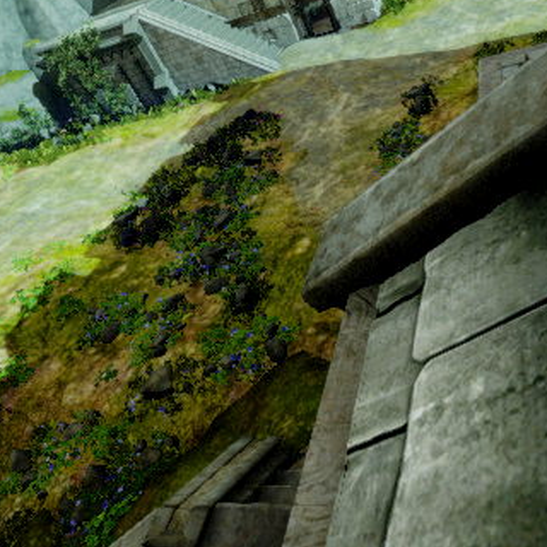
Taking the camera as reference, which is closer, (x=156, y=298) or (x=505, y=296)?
(x=505, y=296)

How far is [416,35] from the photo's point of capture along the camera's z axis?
18.4 metres

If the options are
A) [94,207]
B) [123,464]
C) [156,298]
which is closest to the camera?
[123,464]

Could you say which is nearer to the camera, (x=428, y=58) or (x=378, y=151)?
(x=378, y=151)

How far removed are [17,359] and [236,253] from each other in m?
4.89

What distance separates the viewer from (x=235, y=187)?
1523 centimetres

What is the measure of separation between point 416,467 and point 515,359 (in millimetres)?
446

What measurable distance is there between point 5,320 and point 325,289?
12651 millimetres

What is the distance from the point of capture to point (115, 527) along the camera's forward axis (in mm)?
8858

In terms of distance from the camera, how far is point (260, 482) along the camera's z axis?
25.1 feet

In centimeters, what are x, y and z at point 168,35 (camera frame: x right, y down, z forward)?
(-423, -977, 2199)

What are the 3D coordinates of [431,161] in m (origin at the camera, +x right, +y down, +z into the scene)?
(0.73, -0.51, 2.38)

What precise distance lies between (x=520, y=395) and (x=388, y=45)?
19.7m

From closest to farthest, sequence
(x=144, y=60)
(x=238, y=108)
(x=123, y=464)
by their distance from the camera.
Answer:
(x=123, y=464) → (x=238, y=108) → (x=144, y=60)

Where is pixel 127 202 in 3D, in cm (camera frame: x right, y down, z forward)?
(-428, -228, 1739)

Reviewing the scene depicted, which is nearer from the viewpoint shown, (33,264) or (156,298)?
(156,298)

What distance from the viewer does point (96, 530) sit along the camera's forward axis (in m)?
9.19

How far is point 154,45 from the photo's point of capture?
74.0ft

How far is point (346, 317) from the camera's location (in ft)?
8.54

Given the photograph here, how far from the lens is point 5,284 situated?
1540 centimetres

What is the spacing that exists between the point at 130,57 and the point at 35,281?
12.8 meters

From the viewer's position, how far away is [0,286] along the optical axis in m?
15.4

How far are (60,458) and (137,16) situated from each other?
17720mm
